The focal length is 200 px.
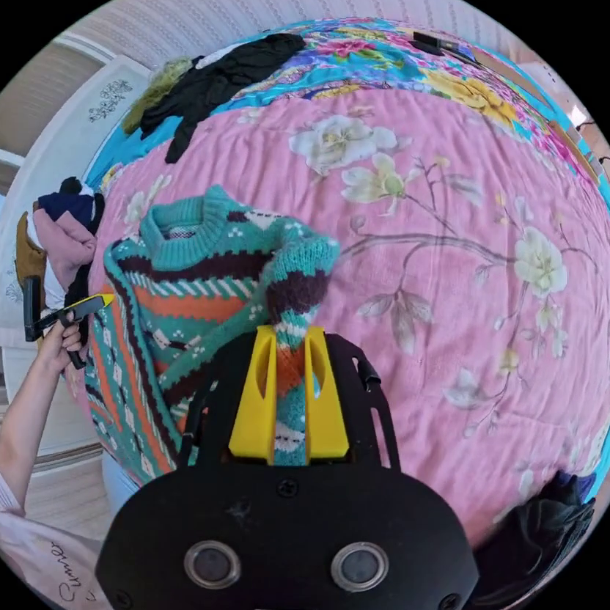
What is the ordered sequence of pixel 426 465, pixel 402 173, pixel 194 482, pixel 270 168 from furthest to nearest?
pixel 270 168 → pixel 402 173 → pixel 426 465 → pixel 194 482

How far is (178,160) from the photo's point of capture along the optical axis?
30.7cm

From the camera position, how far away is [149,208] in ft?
1.03

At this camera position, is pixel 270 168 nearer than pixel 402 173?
No

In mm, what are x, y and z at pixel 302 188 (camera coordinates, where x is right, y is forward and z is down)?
(-1, 218, -136)

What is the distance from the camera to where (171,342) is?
234 millimetres

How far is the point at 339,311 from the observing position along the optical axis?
0.19 m

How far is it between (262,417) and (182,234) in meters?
0.27

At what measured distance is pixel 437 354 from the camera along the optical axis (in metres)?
0.16

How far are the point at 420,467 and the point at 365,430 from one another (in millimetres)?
171

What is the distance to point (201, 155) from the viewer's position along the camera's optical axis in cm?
28.4

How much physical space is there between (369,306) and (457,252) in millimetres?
105

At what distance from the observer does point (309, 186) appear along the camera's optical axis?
0.22 m

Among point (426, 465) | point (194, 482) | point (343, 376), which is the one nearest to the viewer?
point (194, 482)

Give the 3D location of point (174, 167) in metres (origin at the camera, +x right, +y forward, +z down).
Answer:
(-0.251, 0.307, -0.283)

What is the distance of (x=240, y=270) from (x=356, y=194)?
147 mm

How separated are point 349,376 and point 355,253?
139 mm

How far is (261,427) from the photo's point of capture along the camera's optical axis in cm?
6.0

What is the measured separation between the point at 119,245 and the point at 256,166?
11.39 inches

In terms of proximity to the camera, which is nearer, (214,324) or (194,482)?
(194,482)

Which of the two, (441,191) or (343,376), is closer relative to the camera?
(343,376)

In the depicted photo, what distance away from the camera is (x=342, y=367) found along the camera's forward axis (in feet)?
0.28

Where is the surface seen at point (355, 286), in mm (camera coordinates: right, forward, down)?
(47, 190, -18)
